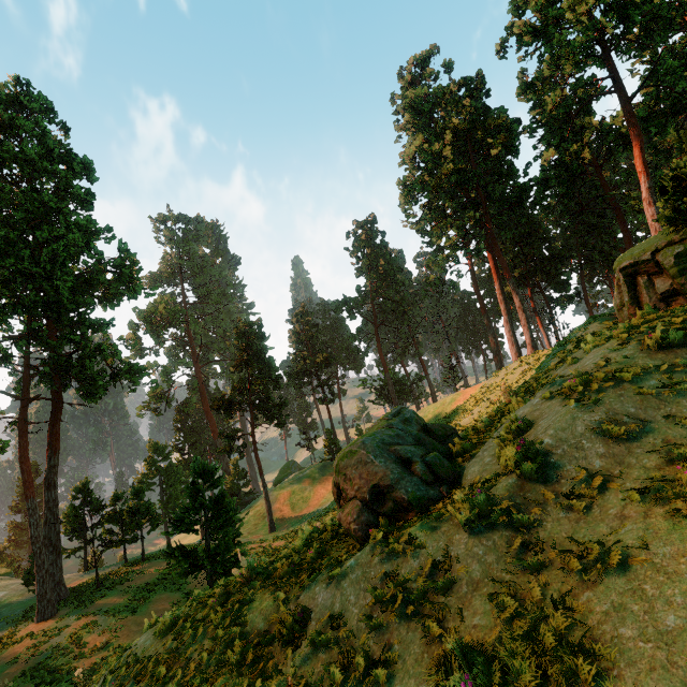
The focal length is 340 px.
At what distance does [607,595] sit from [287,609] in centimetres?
579

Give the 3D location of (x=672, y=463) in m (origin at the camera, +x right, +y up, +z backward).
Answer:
(4.60, -1.67, -4.80)

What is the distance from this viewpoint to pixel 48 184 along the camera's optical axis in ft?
107

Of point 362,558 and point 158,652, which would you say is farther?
point 158,652

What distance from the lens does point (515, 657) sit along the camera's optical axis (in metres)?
3.68

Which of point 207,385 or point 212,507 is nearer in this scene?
point 212,507

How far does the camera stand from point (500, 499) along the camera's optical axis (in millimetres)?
5801

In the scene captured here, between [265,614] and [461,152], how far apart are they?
42810mm

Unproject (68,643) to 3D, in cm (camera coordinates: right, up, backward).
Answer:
(-1485, -1619, -1853)

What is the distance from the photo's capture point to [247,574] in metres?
8.41

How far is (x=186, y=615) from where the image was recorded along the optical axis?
8.45m

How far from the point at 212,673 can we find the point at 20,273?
97.5 ft

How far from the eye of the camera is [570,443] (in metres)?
6.11

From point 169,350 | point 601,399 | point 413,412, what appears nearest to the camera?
point 601,399

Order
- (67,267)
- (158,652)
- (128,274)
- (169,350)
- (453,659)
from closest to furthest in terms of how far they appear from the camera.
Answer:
(453,659), (158,652), (67,267), (128,274), (169,350)

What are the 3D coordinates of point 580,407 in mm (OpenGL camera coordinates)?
(4568, -1233, -6629)

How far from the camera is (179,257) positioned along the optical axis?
213 ft

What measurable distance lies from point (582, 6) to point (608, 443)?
26512 millimetres

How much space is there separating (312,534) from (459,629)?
6653mm

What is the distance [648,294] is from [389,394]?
48.9m

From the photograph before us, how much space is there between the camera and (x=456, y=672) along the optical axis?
12.4ft

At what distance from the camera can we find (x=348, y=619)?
5.80 m

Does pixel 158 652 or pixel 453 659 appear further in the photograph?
pixel 158 652
